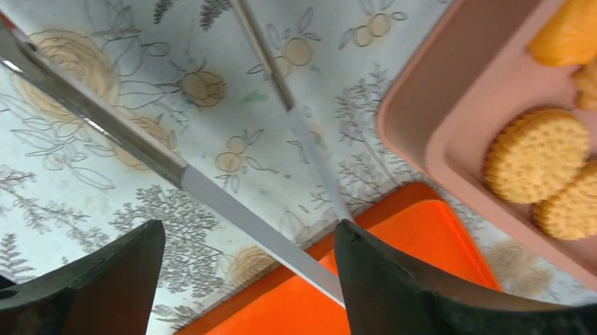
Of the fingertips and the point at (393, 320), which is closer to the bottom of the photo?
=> The point at (393, 320)
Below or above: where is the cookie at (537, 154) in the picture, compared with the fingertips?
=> Above
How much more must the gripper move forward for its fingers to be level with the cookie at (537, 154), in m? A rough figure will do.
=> 0.04 metres
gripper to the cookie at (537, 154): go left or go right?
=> Right
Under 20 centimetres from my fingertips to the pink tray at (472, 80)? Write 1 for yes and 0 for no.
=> 1
